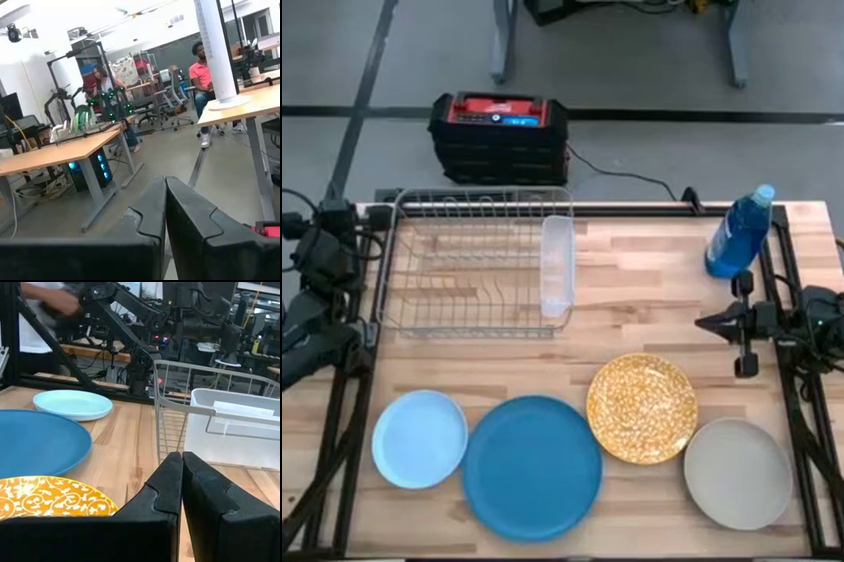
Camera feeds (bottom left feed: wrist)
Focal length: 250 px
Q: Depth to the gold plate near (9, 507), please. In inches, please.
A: 11.5 inches from the camera.
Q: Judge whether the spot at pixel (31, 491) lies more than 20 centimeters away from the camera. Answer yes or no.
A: yes
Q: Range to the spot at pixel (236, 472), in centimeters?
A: Maybe 45.3 centimeters.
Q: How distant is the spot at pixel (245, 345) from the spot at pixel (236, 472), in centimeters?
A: They're about 422.0 centimeters apart.
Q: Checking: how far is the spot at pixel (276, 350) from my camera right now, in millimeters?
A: Roughly 4169 millimeters.
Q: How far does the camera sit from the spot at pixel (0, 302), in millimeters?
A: Its depth is about 662 millimeters.
